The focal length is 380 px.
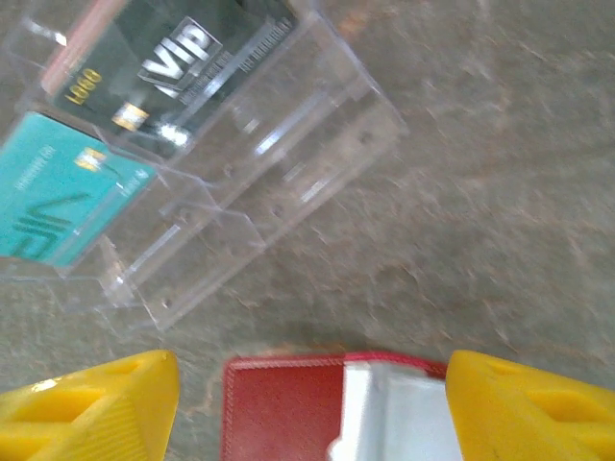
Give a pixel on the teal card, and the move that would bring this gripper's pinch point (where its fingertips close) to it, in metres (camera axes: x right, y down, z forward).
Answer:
(67, 196), offset (-0.113, -0.050, 0.079)

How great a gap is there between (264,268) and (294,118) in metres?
0.085

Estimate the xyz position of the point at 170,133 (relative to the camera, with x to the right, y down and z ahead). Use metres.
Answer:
(-0.063, -0.042, 0.166)

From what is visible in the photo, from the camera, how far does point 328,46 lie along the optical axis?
197 millimetres

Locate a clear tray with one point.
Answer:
(298, 144)

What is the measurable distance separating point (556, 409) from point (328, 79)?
174mm

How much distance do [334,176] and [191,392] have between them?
165mm

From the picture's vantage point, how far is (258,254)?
0.711 ft

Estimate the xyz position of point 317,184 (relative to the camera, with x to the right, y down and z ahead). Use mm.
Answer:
(3, -23, 202)

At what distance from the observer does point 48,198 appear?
0.169m

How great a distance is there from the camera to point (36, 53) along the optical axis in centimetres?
28.1

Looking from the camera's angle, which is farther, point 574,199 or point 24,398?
point 574,199

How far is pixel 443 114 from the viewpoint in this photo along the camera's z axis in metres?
0.177

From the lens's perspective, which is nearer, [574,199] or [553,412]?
[553,412]

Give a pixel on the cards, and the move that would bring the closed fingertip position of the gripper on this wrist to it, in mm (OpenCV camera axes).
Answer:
[183, 59], offset (-49, -100, 49)

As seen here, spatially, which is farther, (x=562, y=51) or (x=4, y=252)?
(x=4, y=252)

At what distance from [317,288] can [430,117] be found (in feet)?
0.341

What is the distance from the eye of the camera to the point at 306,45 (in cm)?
20.2

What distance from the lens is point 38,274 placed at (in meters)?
0.290

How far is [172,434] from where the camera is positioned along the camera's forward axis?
246 mm
